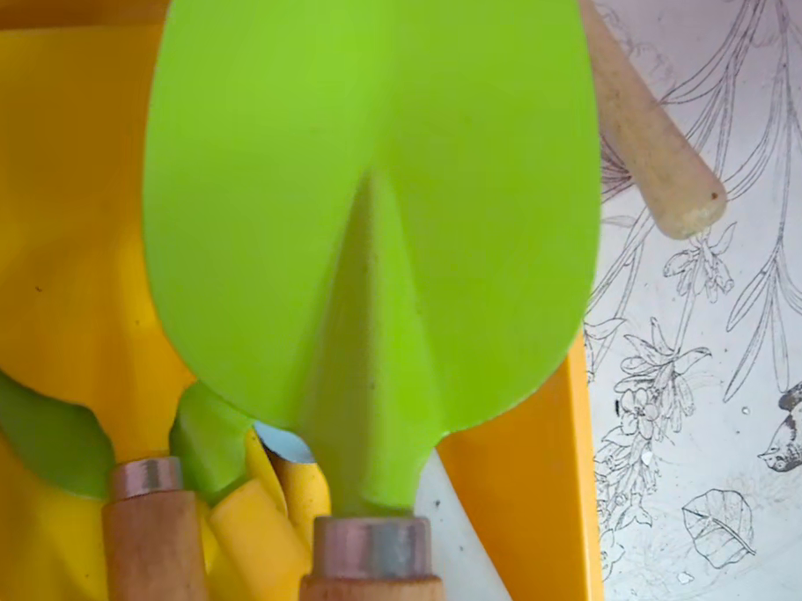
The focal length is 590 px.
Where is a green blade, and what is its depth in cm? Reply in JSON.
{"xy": [375, 143], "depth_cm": 8.5}
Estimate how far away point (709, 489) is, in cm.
25.7
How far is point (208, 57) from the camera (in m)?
0.08
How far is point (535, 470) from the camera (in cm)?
16.6
